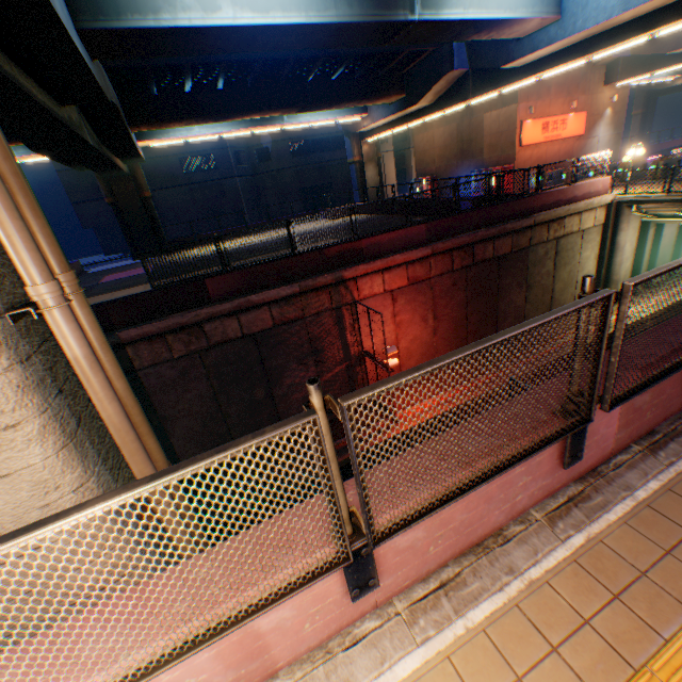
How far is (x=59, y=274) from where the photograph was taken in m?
3.23

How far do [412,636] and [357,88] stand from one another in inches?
1069

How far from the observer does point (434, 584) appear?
2943mm

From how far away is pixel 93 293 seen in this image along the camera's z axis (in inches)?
709

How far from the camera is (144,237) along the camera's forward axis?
2833 cm

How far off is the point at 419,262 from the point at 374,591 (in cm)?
1336

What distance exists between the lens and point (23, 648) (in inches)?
84.0

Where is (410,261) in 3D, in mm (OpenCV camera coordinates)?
(2949, -3354, 14406)

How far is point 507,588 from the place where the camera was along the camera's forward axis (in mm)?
2865

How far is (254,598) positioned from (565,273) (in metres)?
21.9

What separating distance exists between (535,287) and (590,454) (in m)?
17.0

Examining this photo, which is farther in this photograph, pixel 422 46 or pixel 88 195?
pixel 88 195

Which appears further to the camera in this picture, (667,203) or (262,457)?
(667,203)

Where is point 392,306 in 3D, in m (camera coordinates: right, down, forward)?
(2.25, -1.51, 14.82)

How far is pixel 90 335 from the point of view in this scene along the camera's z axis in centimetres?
351

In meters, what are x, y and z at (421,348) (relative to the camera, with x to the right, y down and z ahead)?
(3.84, 0.38, 16.28)

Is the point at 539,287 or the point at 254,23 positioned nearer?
the point at 254,23

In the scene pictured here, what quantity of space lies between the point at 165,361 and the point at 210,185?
3428 cm

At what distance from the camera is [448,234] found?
1500 cm

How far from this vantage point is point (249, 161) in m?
41.9

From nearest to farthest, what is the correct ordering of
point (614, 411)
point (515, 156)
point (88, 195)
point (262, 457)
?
point (614, 411) → point (262, 457) → point (515, 156) → point (88, 195)

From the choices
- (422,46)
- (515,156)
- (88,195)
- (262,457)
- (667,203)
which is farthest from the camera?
(88,195)

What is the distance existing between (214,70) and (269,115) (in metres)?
4.63
